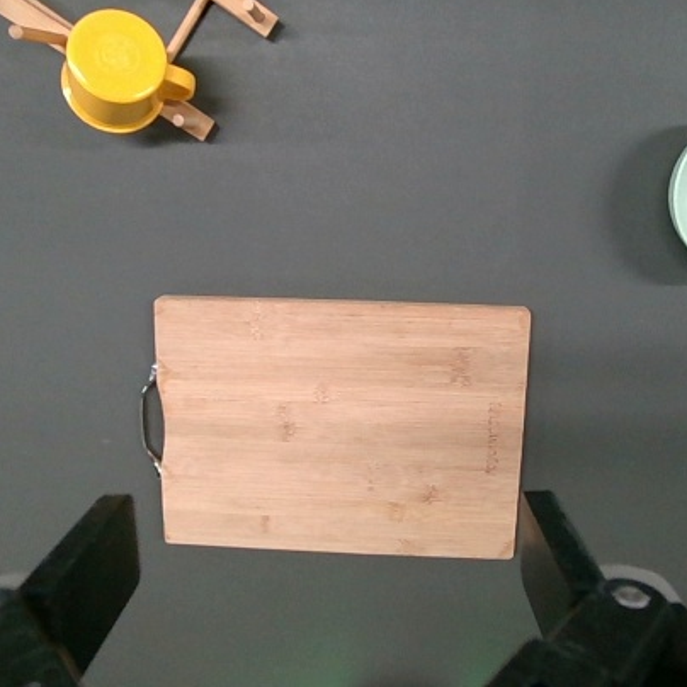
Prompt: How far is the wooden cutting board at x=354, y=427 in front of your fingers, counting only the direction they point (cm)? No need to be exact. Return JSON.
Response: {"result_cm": 42}

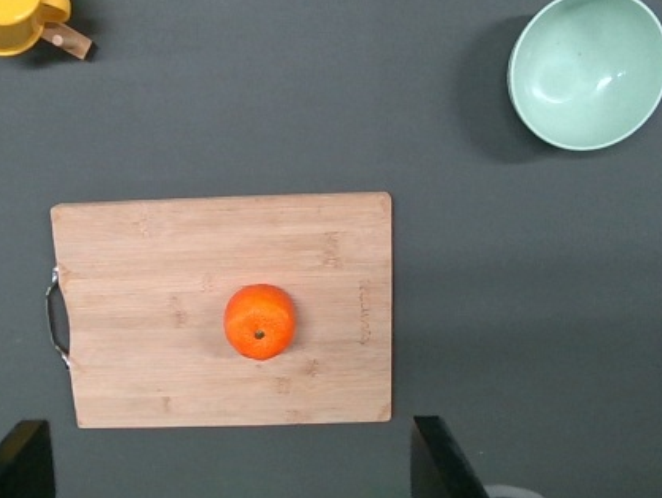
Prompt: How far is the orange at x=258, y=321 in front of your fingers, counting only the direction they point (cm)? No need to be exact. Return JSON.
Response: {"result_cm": 39}

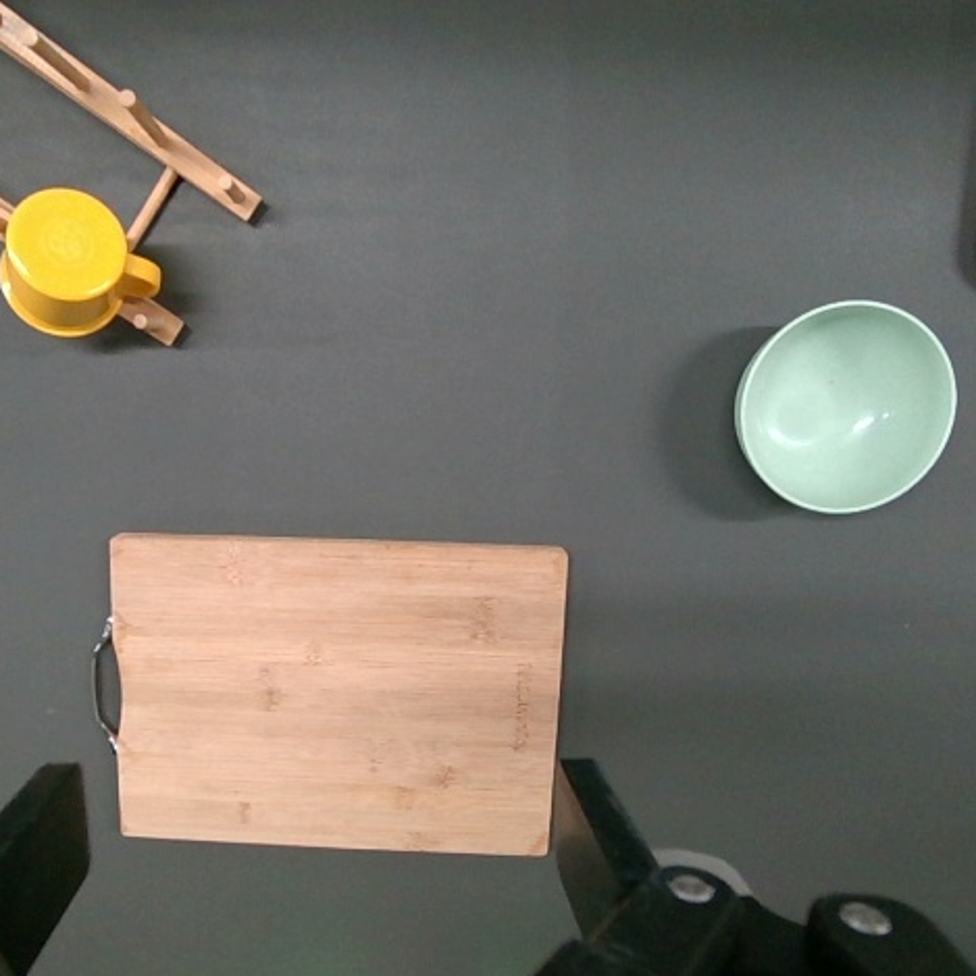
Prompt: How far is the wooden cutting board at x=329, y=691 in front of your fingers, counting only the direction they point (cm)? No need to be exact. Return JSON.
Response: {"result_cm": 42}

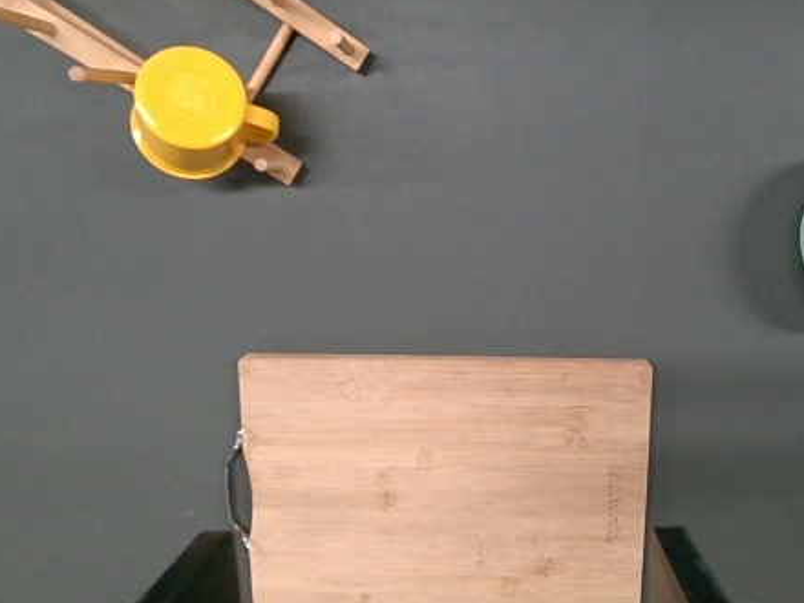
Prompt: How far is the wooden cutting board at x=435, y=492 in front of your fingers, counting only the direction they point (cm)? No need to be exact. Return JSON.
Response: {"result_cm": 41}

